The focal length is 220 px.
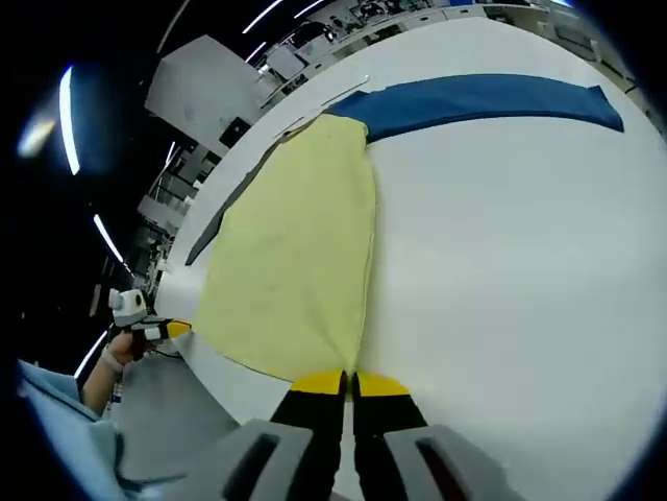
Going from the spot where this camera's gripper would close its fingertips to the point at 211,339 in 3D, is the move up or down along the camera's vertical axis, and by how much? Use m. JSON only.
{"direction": "down", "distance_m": 0.049}

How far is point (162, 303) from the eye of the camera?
79.3 cm

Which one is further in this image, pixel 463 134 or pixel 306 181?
pixel 306 181

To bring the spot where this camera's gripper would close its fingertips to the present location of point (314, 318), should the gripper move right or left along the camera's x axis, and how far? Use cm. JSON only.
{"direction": "left", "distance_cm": 3.3}

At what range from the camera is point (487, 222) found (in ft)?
0.352

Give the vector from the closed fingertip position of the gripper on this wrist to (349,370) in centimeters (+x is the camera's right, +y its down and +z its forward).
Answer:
(-0.8, 0.7, -0.6)

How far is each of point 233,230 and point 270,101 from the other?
2.720m

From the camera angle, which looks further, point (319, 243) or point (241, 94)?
point (241, 94)

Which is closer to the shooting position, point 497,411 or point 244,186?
point 497,411

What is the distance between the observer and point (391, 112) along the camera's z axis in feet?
0.683

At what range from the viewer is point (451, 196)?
12.8 centimetres

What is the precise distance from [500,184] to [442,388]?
0.415 feet

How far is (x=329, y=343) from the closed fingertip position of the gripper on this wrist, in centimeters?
2.2

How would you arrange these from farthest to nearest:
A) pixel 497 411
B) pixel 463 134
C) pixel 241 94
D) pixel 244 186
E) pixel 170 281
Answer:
pixel 241 94, pixel 170 281, pixel 244 186, pixel 463 134, pixel 497 411

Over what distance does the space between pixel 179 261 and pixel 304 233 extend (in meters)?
0.843

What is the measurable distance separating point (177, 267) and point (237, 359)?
2.580 ft

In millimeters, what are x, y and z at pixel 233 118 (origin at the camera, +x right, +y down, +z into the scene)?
(-1428, -1895, 2083)

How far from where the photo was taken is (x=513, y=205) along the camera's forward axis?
0.099 meters

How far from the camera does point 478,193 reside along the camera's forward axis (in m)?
0.116

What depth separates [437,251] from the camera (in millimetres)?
122

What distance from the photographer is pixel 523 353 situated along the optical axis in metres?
0.071

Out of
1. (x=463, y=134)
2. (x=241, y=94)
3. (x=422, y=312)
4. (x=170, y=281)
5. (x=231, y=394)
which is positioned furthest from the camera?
(x=241, y=94)

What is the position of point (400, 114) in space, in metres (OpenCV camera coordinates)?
(0.062, -0.168, 0.196)

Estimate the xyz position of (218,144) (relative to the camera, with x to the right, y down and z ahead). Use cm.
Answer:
(-181.6, -173.9, 240.8)

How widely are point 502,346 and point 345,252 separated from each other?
117mm

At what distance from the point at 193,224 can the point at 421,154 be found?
1.007 meters

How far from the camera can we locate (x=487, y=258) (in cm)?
10.1
